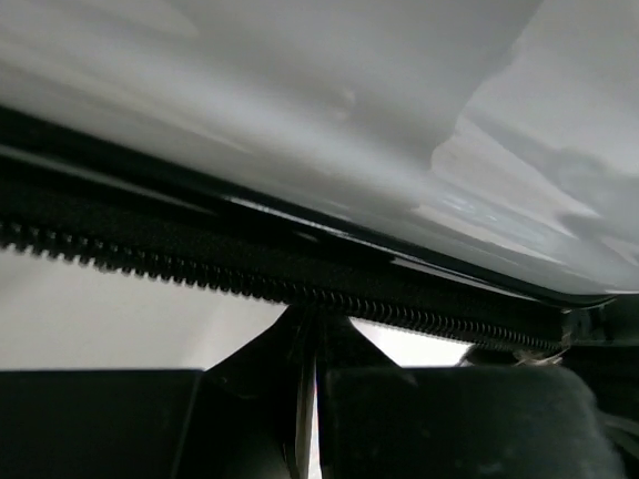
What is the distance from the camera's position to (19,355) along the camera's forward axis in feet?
0.494

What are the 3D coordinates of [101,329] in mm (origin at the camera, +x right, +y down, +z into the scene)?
(-83, 34, 165)

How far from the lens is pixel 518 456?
29mm

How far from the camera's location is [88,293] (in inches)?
6.49

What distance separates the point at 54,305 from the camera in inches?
6.23

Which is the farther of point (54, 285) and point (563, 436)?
point (54, 285)

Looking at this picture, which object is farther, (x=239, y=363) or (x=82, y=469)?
(x=239, y=363)

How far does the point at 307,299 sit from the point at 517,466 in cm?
10.0

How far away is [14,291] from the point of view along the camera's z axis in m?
0.153

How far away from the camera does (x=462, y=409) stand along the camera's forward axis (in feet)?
0.102

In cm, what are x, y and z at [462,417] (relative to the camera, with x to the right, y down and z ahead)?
(1.0, 1.3, 3.1)

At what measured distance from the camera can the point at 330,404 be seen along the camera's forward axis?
32 mm

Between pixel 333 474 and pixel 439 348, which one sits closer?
pixel 333 474

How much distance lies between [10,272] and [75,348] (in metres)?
0.035

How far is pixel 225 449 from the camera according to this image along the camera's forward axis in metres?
0.043

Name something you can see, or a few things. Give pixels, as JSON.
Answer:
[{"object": "zipper track", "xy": [198, 271]}]

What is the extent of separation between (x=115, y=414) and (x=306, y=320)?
0.078 m
